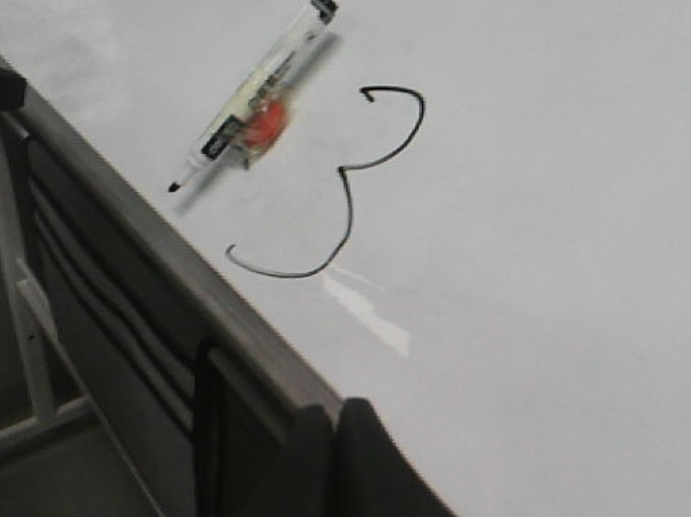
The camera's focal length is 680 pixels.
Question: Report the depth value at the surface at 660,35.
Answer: 291mm

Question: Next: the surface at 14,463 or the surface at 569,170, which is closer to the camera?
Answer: The surface at 569,170

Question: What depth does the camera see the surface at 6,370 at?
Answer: 1245mm

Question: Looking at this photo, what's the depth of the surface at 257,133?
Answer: 387mm

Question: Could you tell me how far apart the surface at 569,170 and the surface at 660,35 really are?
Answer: 67mm

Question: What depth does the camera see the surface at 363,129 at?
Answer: 359mm

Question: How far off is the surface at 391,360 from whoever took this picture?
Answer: 307mm

